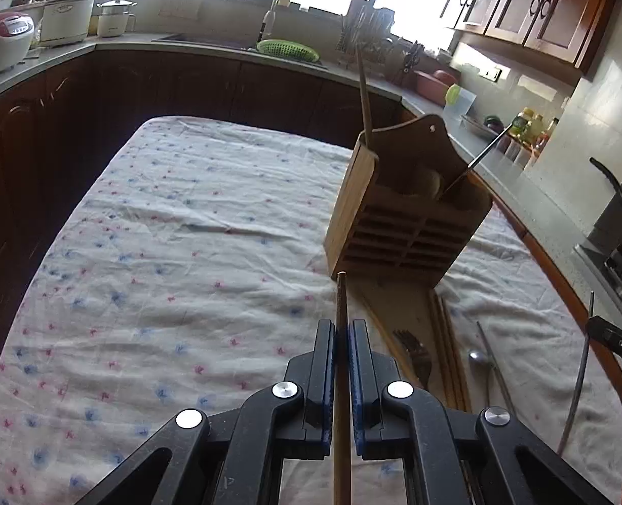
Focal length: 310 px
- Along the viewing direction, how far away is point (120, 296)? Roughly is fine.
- Roughly 24 cm from the viewpoint.
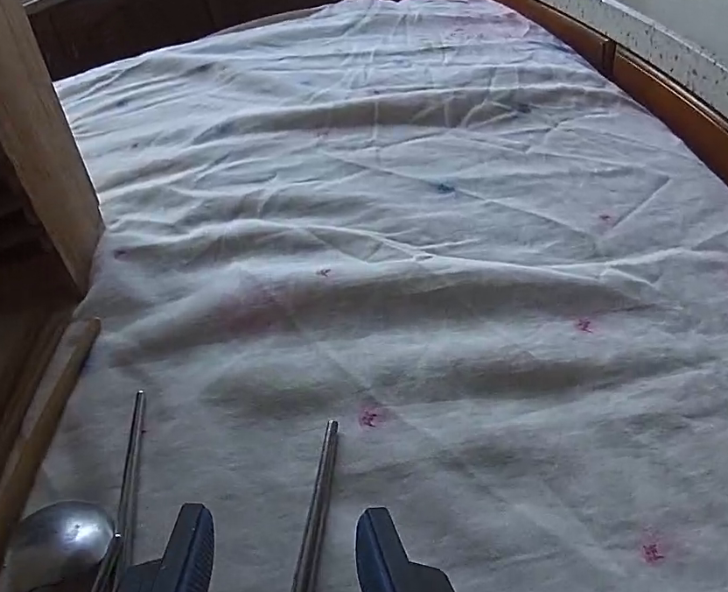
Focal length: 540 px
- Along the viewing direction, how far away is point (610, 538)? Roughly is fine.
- Roughly 12 cm from the viewpoint.
